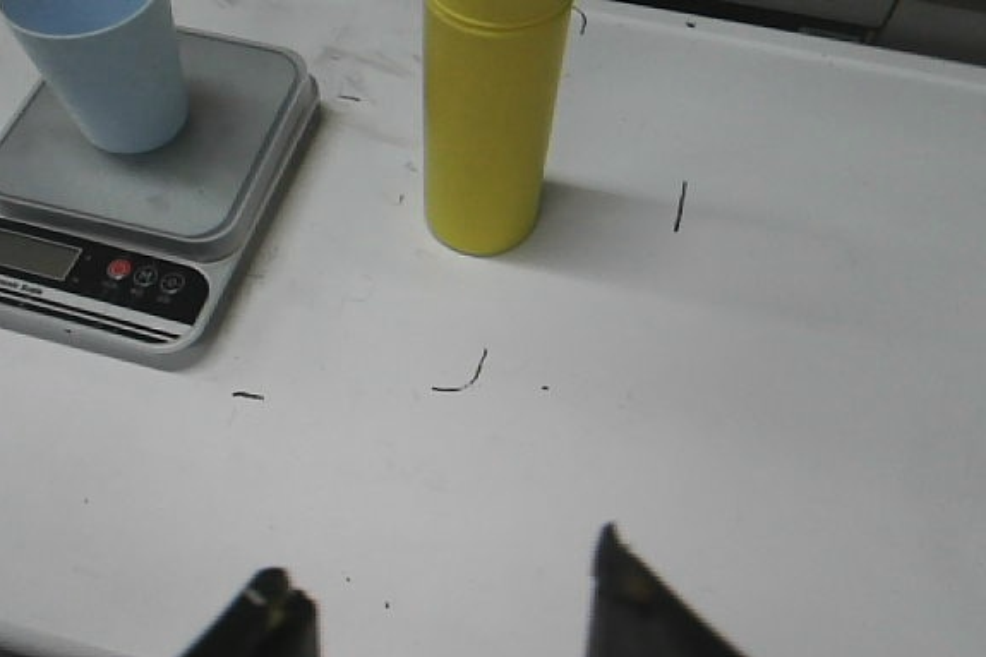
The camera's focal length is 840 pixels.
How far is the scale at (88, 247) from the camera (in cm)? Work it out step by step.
Physical span ≈ 14.9 cm
Opposite edges: (8, 123), (254, 246)
Span in pixels = √((254 − 8)² + (246 − 123)²) = 275 px
Depth = focal length × physical span / span in pixels = 840 × 14.9 / 275 = 45.5 cm
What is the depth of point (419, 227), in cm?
47.0
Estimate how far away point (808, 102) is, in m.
0.521
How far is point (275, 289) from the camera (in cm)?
44.9
